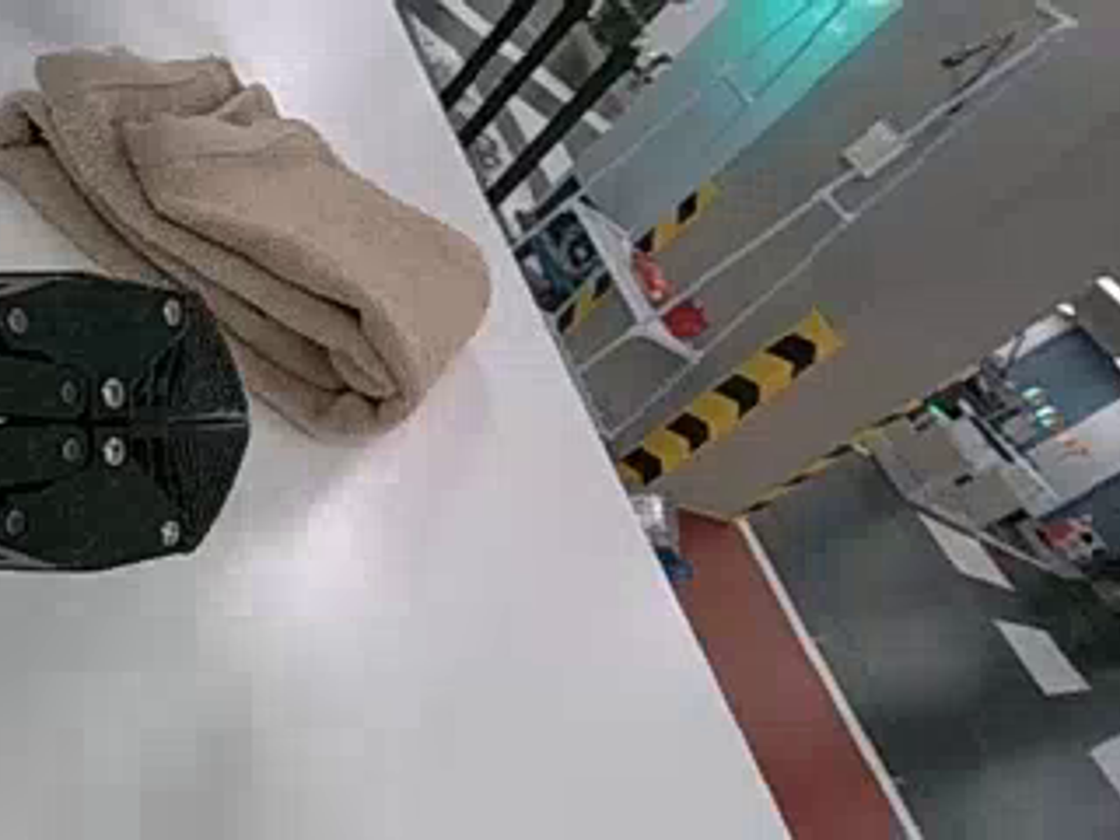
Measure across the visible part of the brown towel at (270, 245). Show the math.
True span: about 20.7 cm
Endpoints: (39, 65), (434, 372)
Apparent span = sqrt((434 - 39)^2 + (372 - 65)^2) = 500 px
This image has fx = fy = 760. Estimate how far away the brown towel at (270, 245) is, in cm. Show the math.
Distance = focal length * true span / apparent span = 760 * 20.7 / 500 = 31.5 cm
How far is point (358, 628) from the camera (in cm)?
29.1
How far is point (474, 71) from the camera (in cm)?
219.9
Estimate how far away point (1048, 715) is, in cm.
490.4
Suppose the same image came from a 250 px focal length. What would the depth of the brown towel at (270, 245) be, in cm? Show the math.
Distance = focal length * true span / apparent span = 250 * 20.7 / 500 = 10.3 cm
